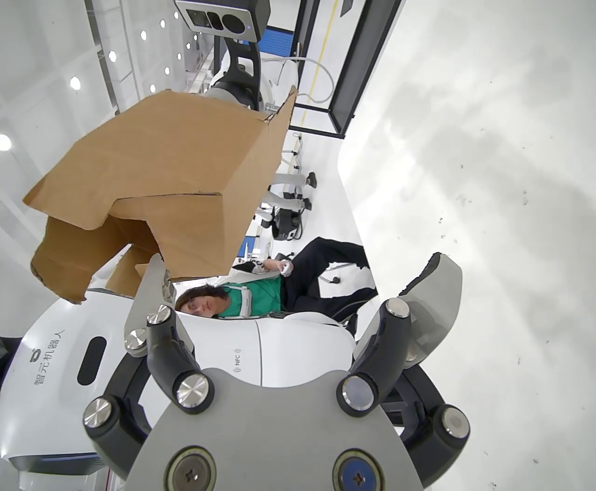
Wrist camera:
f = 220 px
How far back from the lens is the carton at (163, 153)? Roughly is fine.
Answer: Roughly 12 centimetres.
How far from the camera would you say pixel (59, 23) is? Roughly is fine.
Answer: Roughly 240 centimetres.
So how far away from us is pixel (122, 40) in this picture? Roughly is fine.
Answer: Roughly 339 centimetres.
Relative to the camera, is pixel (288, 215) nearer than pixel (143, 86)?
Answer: Yes.
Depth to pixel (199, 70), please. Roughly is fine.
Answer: Roughly 512 centimetres.
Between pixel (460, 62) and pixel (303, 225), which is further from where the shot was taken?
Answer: Pixel (303, 225).
